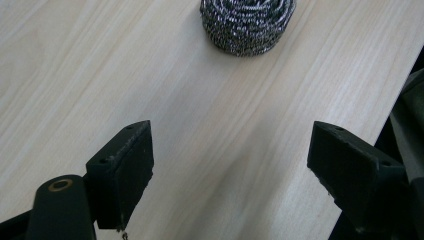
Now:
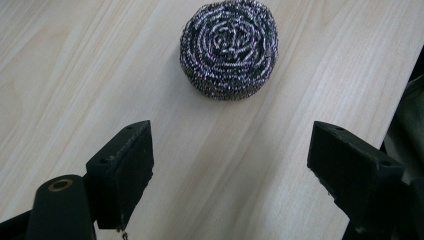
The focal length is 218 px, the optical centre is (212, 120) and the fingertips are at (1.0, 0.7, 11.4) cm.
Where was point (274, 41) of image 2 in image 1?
out of view
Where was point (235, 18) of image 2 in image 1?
out of view
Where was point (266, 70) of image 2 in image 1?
[284, 17]
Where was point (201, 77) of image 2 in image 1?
[221, 21]
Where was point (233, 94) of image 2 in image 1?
[249, 44]
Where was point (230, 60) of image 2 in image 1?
[250, 3]
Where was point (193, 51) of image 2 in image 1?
out of view
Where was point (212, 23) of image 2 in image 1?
out of view
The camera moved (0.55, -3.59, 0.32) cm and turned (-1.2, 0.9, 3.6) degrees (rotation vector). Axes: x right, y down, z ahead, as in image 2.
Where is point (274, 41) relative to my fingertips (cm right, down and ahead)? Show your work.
Same point in image 1: out of view, so can't triangulate
Depth ~ 12.0 cm
Right of the camera = (x - centre x) * depth / focal length = (274 - 212) * 12.0 / 218 = 3.4 cm
Down from the camera = (y - centre y) * depth / focal length = (41 - 120) * 12.0 / 218 = -4.3 cm
From the fingertips = (right, down, depth) - fingertips = (3.4, -4.3, 12.0) - (1.0, 0.7, 11.4) = (2.4, -5.0, 0.6) cm
If I closed now, would that point be between the fingertips? no
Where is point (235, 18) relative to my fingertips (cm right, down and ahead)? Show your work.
Same point in image 1: out of view, so can't triangulate
Depth ~ 12.0 cm
Right of the camera = (x - centre x) * depth / focal length = (235 - 212) * 12.0 / 218 = 1.3 cm
Down from the camera = (y - centre y) * depth / focal length = (18 - 120) * 12.0 / 218 = -5.6 cm
From the fingertips = (right, down, depth) - fingertips = (1.3, -5.6, 12.0) - (1.0, 0.7, 11.4) = (0.3, -6.3, 0.6) cm
If I closed now, would that point be between the fingertips? no
